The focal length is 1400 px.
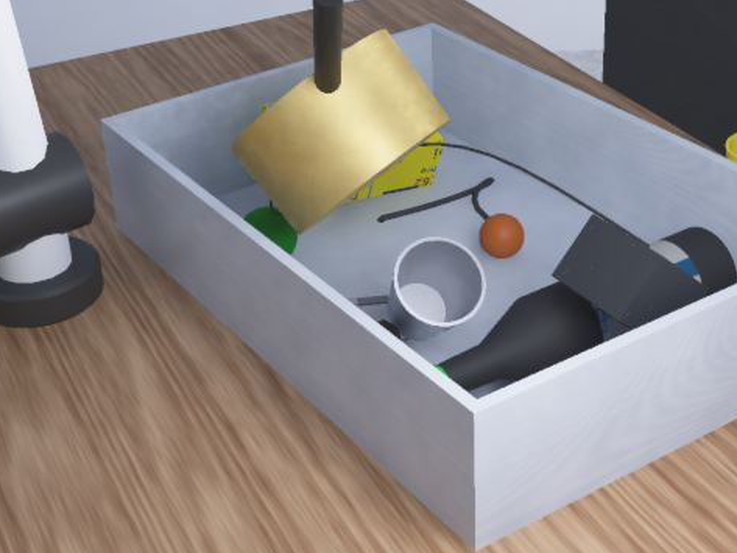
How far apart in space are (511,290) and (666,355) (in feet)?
0.91

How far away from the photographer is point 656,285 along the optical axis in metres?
1.03

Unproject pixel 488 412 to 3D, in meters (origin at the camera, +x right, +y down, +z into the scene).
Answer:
(0.080, 0.090, 0.935)

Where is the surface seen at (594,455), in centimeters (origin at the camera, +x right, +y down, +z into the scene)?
(16.4, 13.0, 102.0)

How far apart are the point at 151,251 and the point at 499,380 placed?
16.21 inches

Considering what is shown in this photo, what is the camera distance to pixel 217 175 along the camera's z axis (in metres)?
1.46

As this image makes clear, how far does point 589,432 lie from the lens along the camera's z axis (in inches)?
39.59

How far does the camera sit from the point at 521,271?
1.31 m

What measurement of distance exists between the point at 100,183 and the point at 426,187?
35.4cm

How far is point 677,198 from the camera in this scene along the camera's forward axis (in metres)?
1.28

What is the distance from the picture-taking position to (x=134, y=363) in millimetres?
1211

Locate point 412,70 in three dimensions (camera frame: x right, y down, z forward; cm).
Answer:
(3.7, -17.4, 118.6)

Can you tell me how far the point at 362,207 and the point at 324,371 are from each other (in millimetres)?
355

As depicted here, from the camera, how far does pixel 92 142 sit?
63.17 inches

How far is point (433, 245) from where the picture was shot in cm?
113.9

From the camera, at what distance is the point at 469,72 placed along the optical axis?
149.8 centimetres
